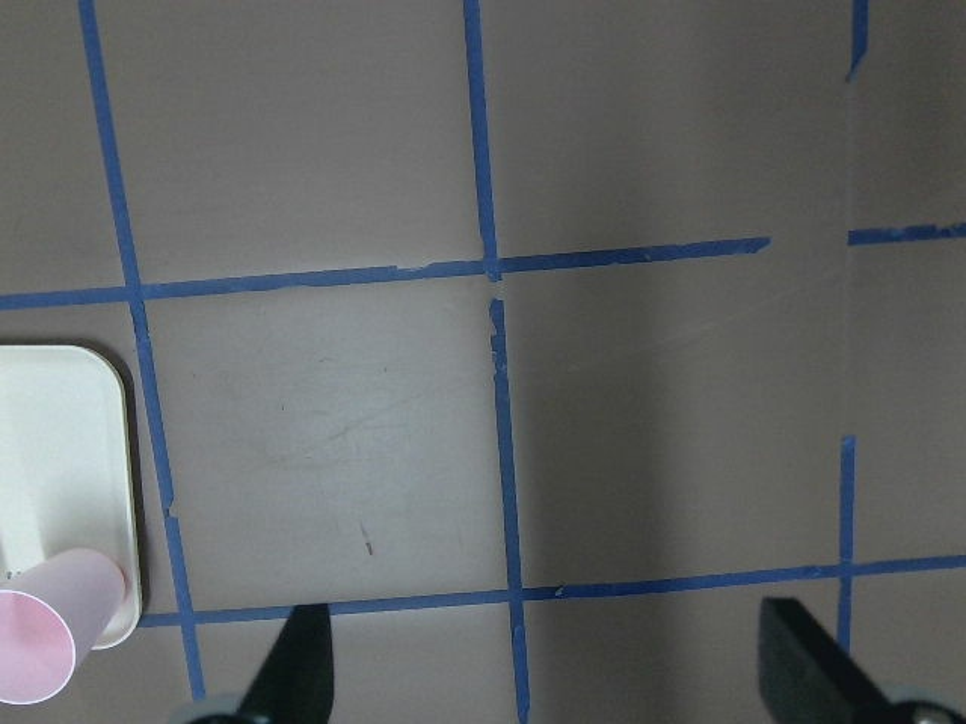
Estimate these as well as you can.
(1) distance camera the pink cup
Answer in a sentence.
Solution: The range from the camera to the pink cup is 42.9 cm.
(2) The gripper needs to line up with the pink cup; what side-to-side move does that take? Answer in a sentence.
Solution: Compared with the fingertips, the pink cup sits off to the side by 27.5 cm to the left.
